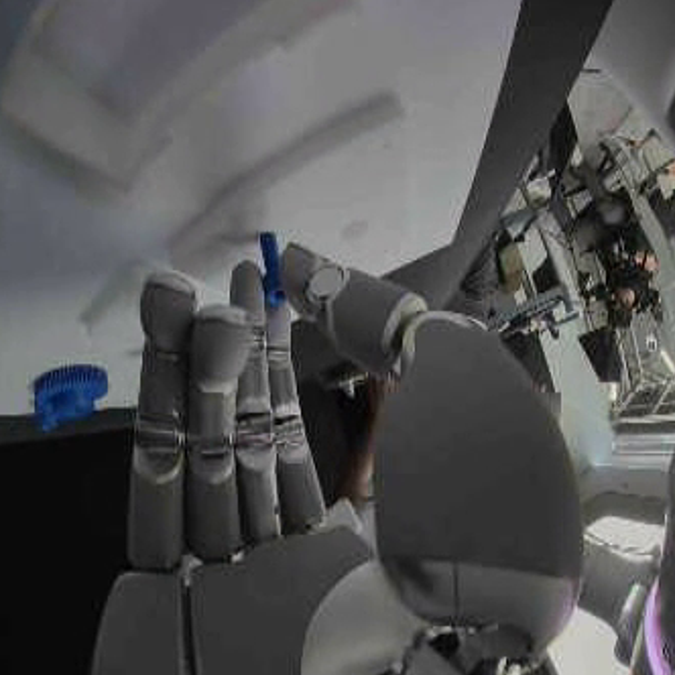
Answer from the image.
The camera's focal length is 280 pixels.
Operator: The small blue pin @ x=269, y=263 to the spot at x=265, y=222, how far? [inches] Reply in plain English.
Robot: Just about 0.6in.
Operator: Which one is deeper in the image, the spot at x=265, y=222 or the spot at x=464, y=177? Reply in plain English.
Robot: That's the spot at x=464, y=177.
Operator: Checking: how far is the small blue pin @ x=269, y=263 from my camera right now? [inches] Reply in plain English.
Robot: Its depth is about 4.8in.
Operator: How far back is the spot at x=521, y=216 relative to the spot at x=135, y=208, as seen by the camera? [inches] Reply in plain English.
Robot: The spot at x=521, y=216 is farther by 38.1in.
Operator: Can you tell me whether the spot at x=165, y=448 or the spot at x=450, y=238 is closer to the camera? Reply in plain English.
Robot: The spot at x=165, y=448 is closer to the camera.
Operator: Estimate how far the spot at x=464, y=177 lies from the spot at x=165, y=448 in the physical scene. [inches] Reply in plain English.
Robot: About 7.4in apart.
